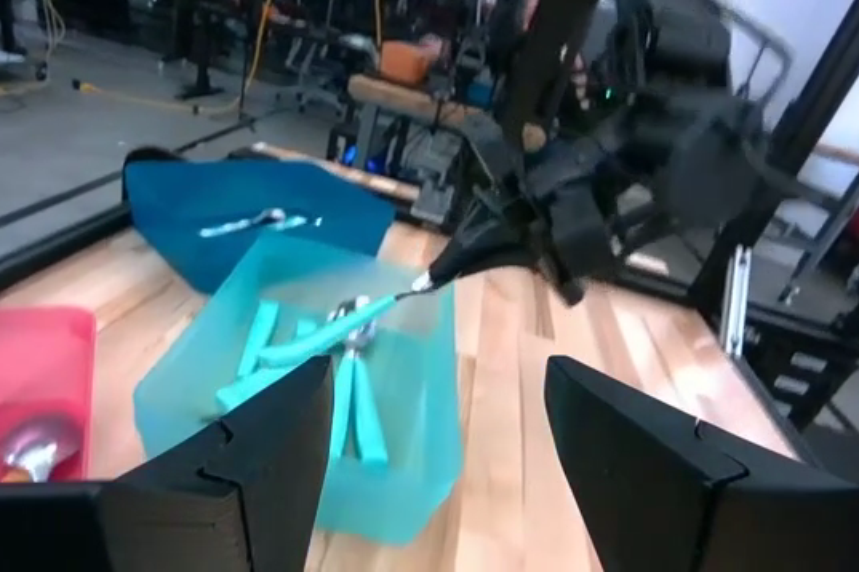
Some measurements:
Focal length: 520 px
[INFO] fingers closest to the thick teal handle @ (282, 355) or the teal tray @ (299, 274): the thick teal handle
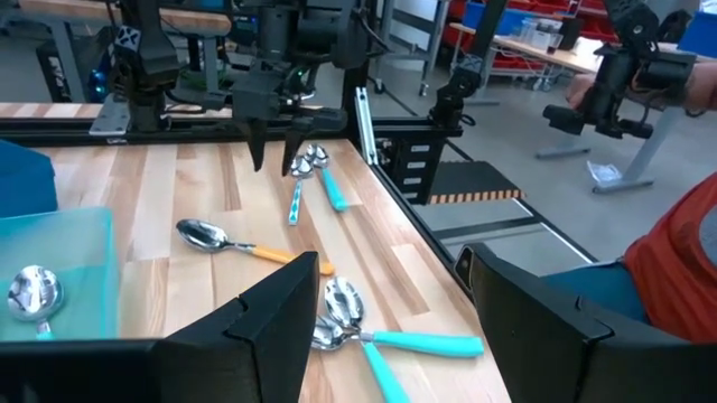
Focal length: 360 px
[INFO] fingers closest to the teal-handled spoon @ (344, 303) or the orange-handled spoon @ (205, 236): the teal-handled spoon
